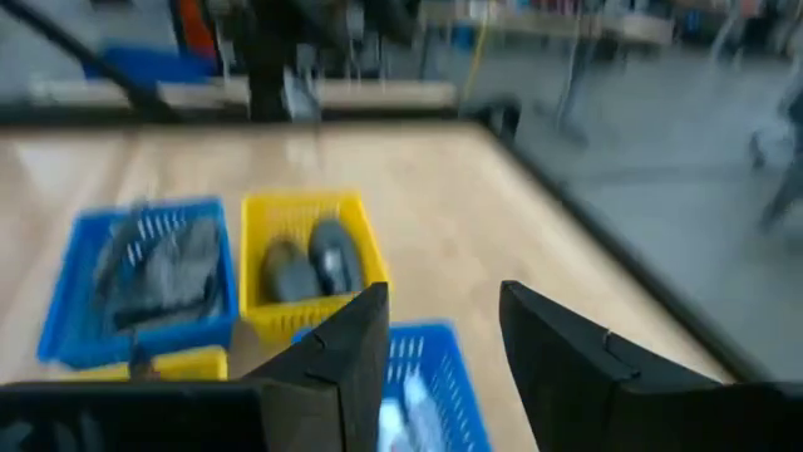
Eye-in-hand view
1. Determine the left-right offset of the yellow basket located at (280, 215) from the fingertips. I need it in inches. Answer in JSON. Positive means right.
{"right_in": -5.3}
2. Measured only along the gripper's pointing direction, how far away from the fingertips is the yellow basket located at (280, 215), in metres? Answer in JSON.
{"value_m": 0.288}
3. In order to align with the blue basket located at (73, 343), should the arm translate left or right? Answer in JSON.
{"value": "left"}
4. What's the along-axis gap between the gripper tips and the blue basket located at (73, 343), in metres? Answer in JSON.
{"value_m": 0.129}
